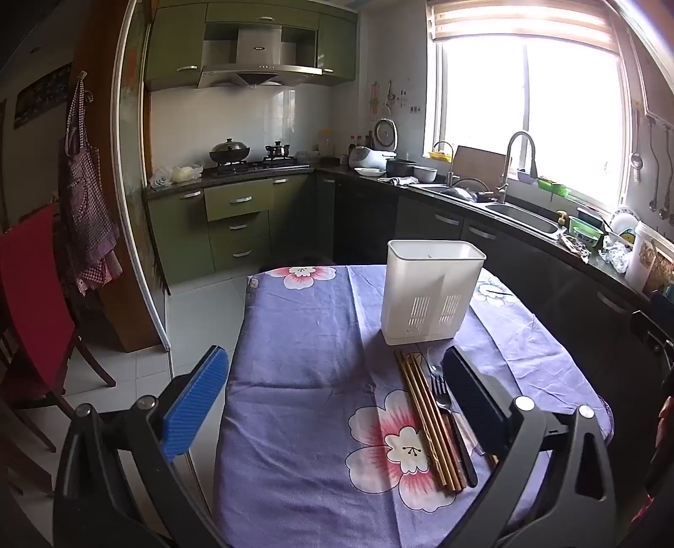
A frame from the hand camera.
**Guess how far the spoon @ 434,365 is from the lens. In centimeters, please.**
35.8 cm

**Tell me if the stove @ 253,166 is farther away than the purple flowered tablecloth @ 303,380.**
yes

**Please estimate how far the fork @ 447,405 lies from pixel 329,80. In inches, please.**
99.7 in

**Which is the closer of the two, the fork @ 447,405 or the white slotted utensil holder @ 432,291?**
the fork

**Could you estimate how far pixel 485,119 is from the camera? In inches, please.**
49.8 in

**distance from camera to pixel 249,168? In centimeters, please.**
175.6 cm

